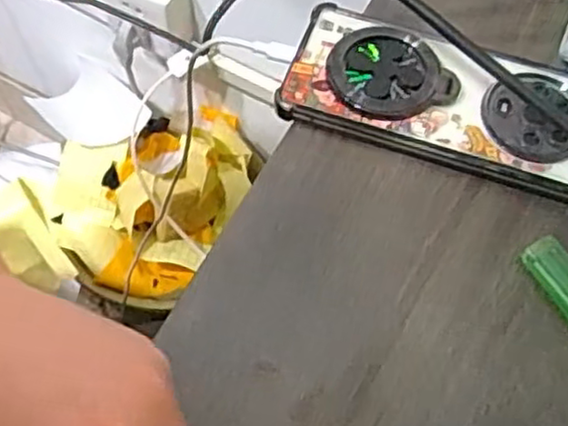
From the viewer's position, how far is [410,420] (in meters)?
0.294

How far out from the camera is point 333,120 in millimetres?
359

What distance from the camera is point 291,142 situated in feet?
1.186

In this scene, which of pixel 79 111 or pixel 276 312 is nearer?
pixel 276 312

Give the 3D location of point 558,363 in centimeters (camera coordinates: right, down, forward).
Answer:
(12.0, 6.6, 30.8)

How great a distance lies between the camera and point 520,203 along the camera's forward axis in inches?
13.79

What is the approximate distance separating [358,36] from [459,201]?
0.104 m

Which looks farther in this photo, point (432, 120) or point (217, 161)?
point (217, 161)

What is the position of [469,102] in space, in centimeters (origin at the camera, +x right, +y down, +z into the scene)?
(9.5, -5.7, 35.8)

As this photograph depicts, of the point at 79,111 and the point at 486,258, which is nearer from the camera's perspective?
the point at 486,258

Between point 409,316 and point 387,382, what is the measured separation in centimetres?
3.2

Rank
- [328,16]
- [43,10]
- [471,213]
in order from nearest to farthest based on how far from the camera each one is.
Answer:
[471,213] < [328,16] < [43,10]

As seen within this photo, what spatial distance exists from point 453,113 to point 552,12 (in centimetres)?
11.1

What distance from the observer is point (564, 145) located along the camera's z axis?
1.133 ft

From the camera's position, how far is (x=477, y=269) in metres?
0.329

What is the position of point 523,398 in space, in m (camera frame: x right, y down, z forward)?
(0.102, 0.079, 0.300)

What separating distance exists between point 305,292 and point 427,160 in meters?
0.096

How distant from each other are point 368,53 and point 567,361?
0.180m

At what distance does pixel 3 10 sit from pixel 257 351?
0.830 meters

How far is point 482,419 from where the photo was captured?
0.970 feet

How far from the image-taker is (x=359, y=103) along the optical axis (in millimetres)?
355

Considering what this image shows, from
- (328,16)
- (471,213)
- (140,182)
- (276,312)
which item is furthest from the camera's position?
(140,182)

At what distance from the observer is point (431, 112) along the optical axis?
1.163 feet
